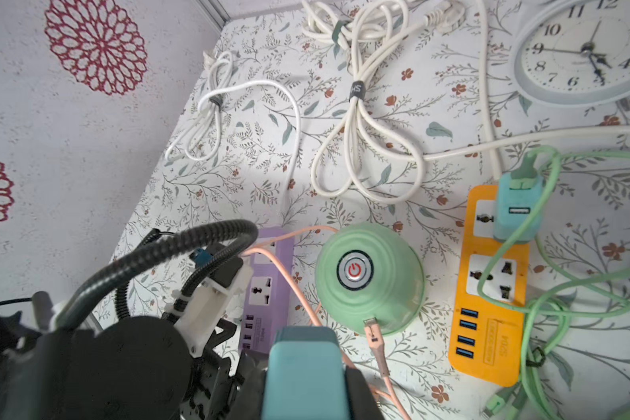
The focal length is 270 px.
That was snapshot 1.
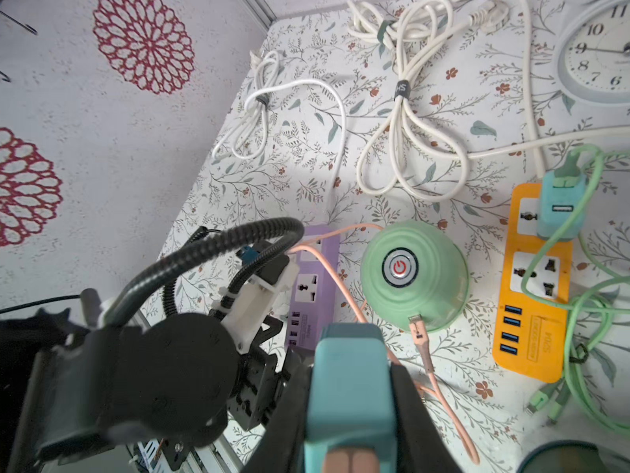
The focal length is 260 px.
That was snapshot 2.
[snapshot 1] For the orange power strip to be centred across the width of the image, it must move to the left.
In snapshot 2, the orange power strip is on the right.
